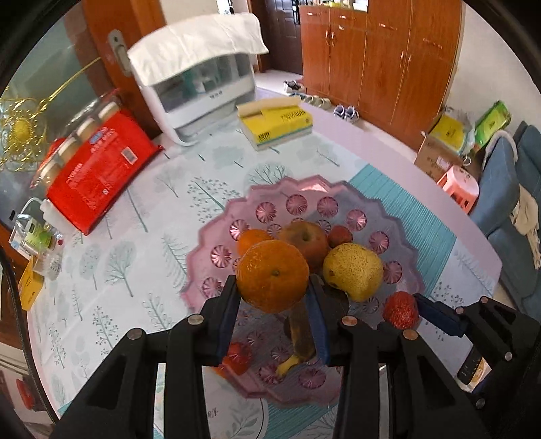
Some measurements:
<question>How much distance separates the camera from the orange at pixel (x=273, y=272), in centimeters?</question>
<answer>I'd say 9.6 cm.</answer>
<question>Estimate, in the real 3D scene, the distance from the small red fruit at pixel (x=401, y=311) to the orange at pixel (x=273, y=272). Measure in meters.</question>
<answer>Looks like 0.104 m.</answer>
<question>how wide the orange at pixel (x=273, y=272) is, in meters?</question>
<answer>Roughly 0.037 m.</answer>
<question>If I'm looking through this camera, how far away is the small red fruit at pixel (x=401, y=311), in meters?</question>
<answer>It's 0.119 m away.</answer>
